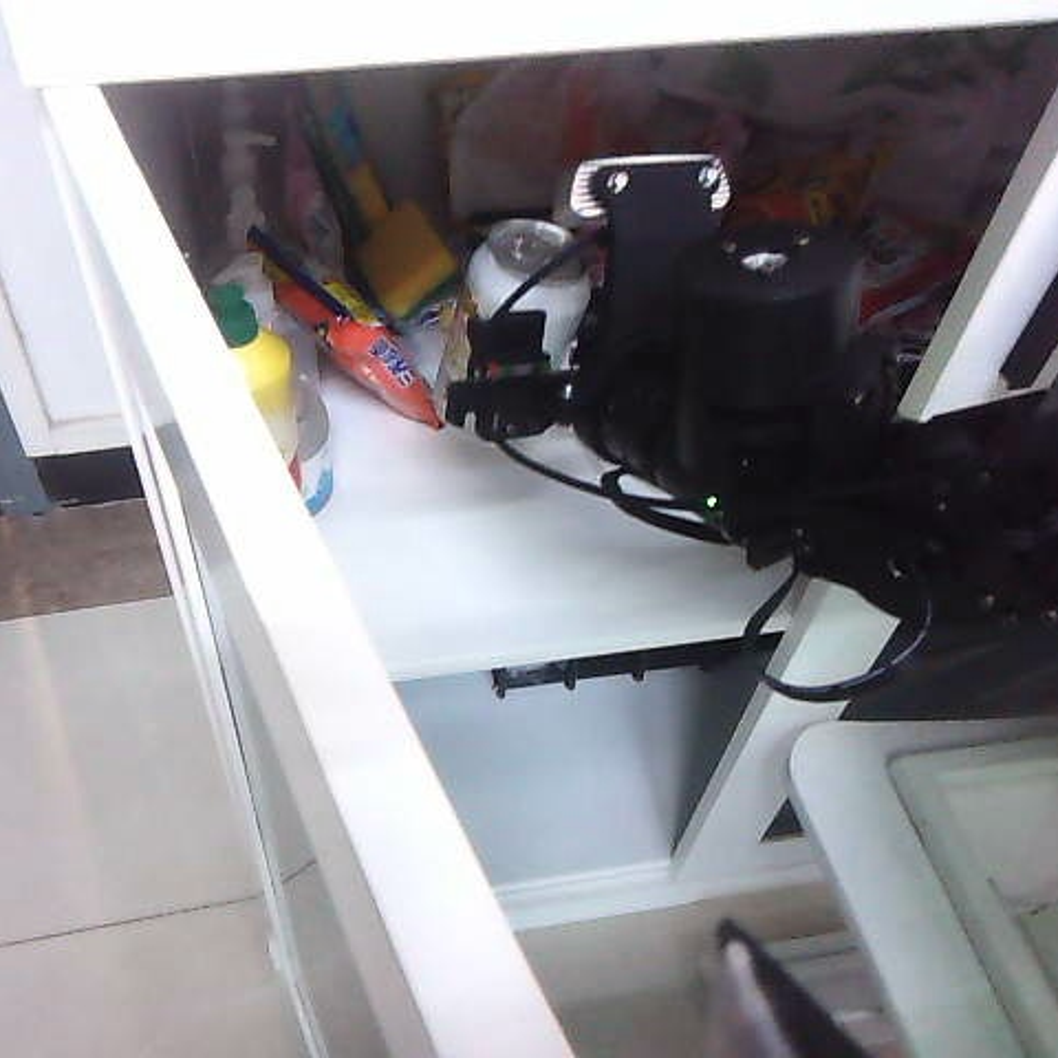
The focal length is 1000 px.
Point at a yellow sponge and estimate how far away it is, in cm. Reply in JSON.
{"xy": [408, 263], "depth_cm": 89.3}
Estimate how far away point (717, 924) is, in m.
1.061
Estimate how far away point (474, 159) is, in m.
0.972
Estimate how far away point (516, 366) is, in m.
0.467
